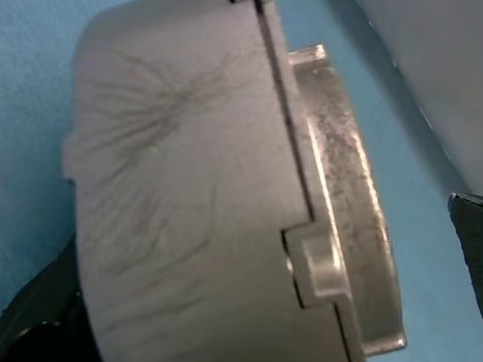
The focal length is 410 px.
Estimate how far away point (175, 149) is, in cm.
5.9
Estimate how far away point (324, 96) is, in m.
0.066
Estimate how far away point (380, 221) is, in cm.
6.5
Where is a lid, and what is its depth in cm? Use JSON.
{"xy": [341, 194], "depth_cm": 6.4}
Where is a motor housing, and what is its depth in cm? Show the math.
Position in the image: (201, 202)
Edge pixels: (77, 254), (371, 176)
Size in pixels = √((371 − 77)² + (254 − 176)²) = 304 px
Actual size ≈ 4.5 cm
Depth = focal length × actual size ÷ size in pixels = 410 × 4.5 ÷ 304 = 6.1 cm
